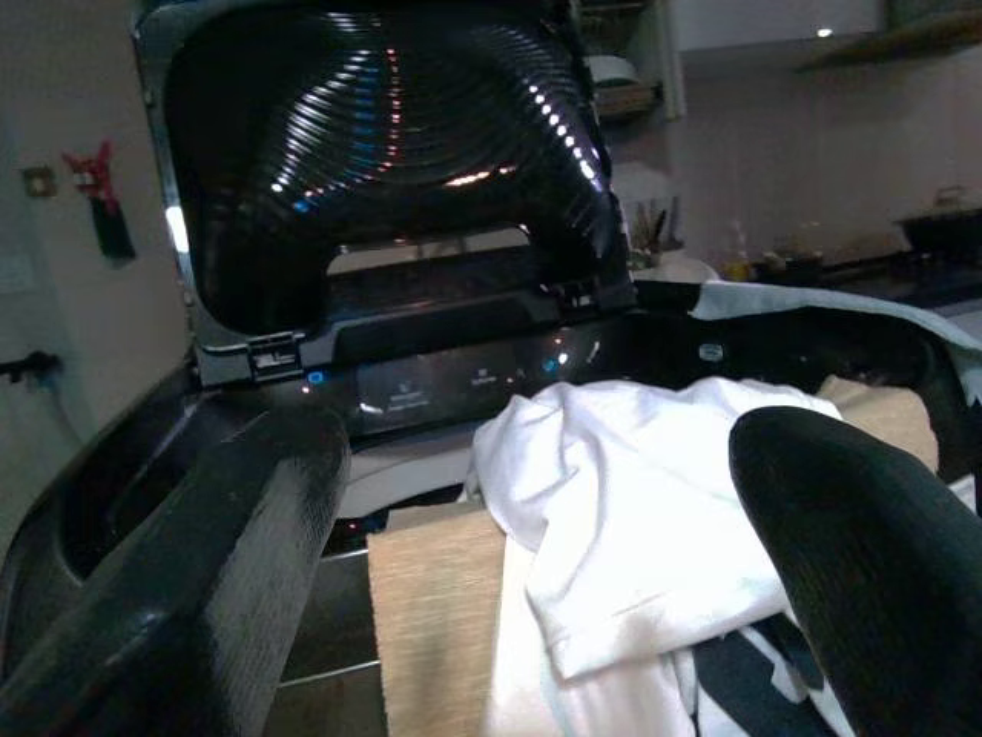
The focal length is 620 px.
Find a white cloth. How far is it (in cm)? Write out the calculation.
Location: (605, 476)
Edges: (640, 385), (713, 634)
Size in the image = √((713 - 640)² + (634 - 385)²) = 259 px
Real size ≈ 12.1 cm
Distance from the camera = focal length × real size / size in the image = 620 × 12.1 / 259 = 29.0 cm
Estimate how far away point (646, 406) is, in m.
0.305
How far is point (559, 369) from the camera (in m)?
0.696
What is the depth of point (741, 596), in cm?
24.6
